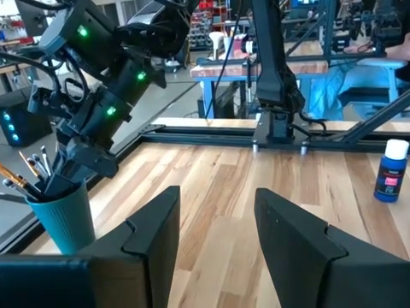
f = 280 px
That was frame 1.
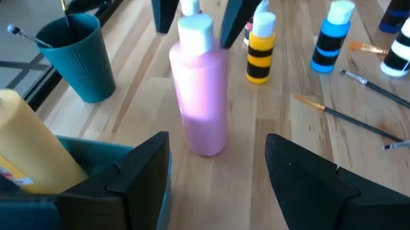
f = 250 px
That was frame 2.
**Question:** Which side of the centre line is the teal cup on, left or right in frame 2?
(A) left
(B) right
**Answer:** (A)

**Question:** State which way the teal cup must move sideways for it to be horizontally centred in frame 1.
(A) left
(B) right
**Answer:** (B)

